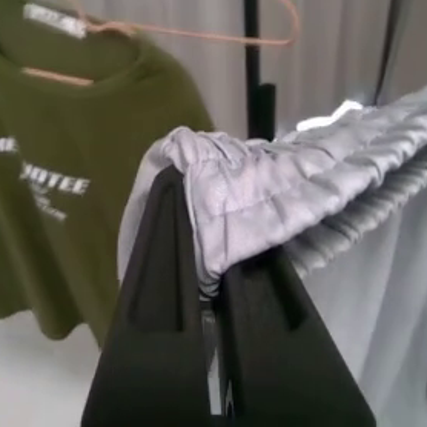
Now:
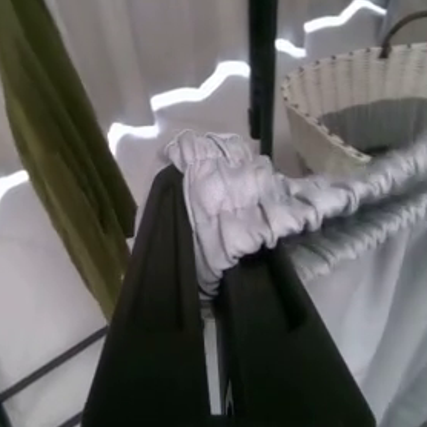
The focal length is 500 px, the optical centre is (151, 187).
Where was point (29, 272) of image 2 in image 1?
[19, 373]
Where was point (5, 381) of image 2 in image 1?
out of view
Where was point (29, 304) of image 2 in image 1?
[17, 409]
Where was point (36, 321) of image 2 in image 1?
out of view
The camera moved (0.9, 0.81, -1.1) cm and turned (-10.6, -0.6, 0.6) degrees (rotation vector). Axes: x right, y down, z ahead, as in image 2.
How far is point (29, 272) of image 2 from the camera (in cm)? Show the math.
Same point in image 1: (19, 373)
Lens distortion: small
Without the rotation = (19, 373) rotated by (10.6, 0.6, -0.6) degrees = (32, 274)
Parallax in x = 32 - 29 = 3 px, too small to triangulate
Depth ≈ 133.4 cm
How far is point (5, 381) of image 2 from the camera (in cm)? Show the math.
Same point in image 1: out of view, so can't triangulate
Depth ≈ 115.6 cm
